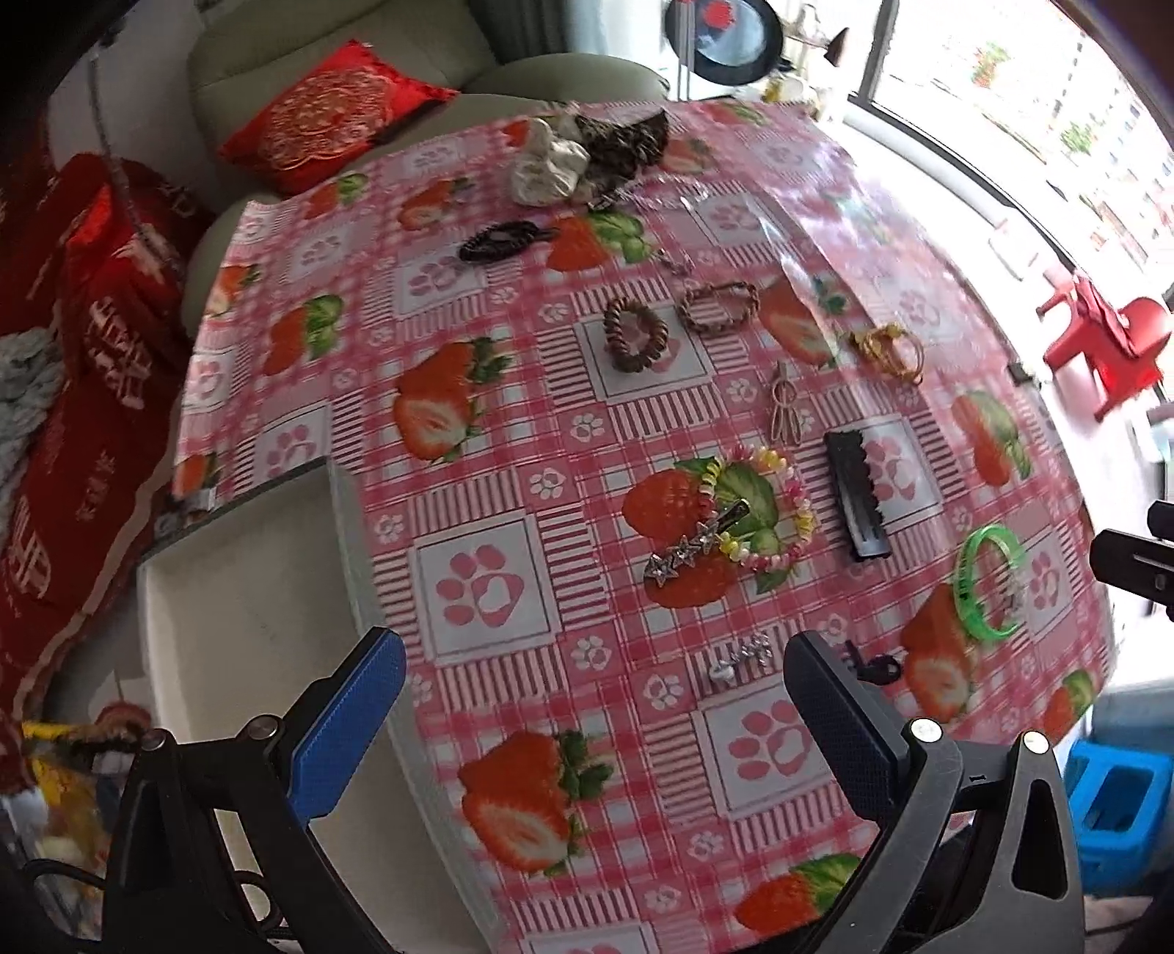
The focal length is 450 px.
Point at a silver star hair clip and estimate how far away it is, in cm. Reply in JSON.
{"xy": [662, 568], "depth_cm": 22.7}
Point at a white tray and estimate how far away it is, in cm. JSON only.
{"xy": [258, 601], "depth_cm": 22.9}
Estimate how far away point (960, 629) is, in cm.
20.4
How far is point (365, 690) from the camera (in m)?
0.091
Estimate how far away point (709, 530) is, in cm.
23.2
